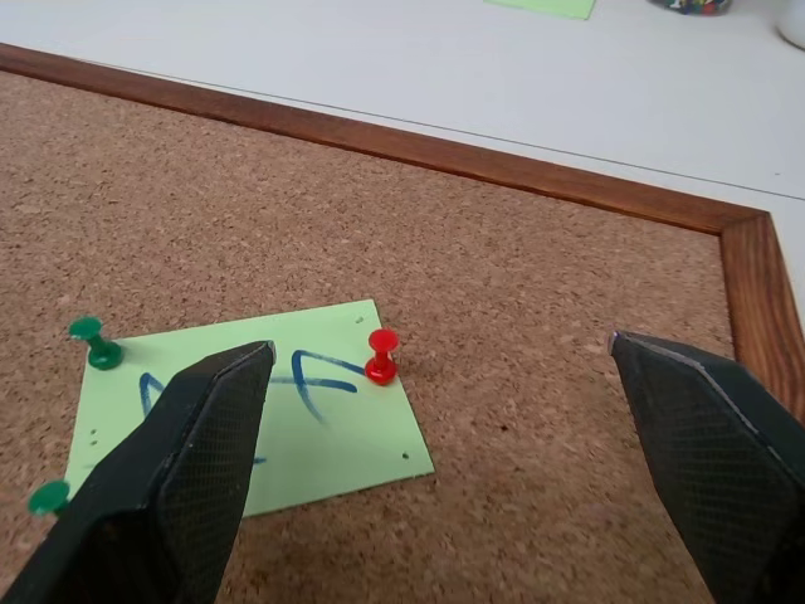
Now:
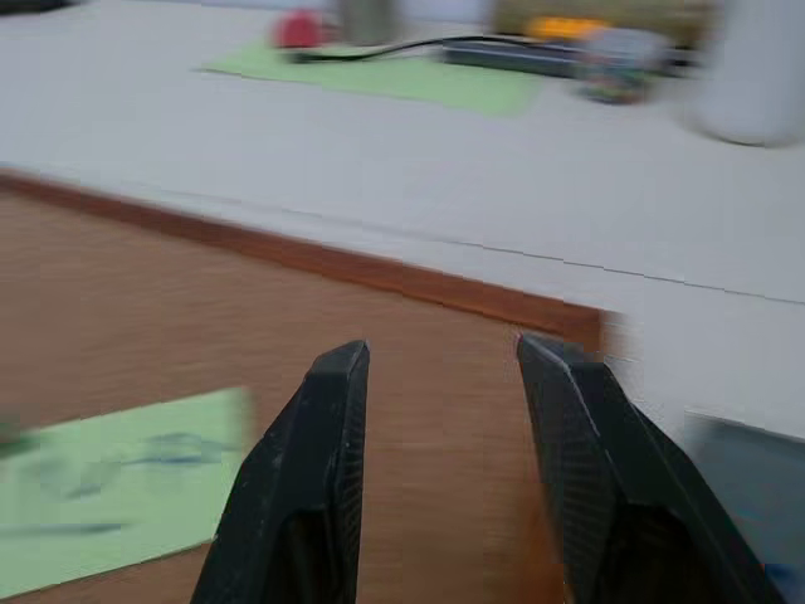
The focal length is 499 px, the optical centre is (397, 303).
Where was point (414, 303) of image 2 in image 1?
[550, 201]
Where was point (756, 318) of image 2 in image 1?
out of view
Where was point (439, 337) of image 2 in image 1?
[590, 236]
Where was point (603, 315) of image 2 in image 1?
[764, 216]
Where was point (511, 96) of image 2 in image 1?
[576, 0]
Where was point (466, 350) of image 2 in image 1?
[624, 250]
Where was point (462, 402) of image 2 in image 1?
[639, 303]
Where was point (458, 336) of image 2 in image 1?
[610, 236]
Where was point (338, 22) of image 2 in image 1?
out of view
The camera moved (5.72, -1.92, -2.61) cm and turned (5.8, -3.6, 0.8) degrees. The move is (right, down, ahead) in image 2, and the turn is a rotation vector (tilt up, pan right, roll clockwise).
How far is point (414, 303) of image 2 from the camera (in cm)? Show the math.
Same point in image 1: (550, 201)
Lens distortion: small
Corrected for the turn = (550, 201) rotated by (-5.8, 3.6, -0.8) degrees = (581, 249)
Disparity in x = 581 - 414 = 167 px
Pixels from centre = 581 - 397 = 184 px
Depth = (focal length × move right - pixels from centre × move ahead) / disparity = (499 × 5.72 - 184 × (-2.61)) / 167 = (2854.28 - (-480.24)) / 167 = 3334.52 / 167 = 20.0 cm
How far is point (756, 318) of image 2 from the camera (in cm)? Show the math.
Same point in image 1: out of view, so can't triangulate
Depth ≈ 20.7 cm
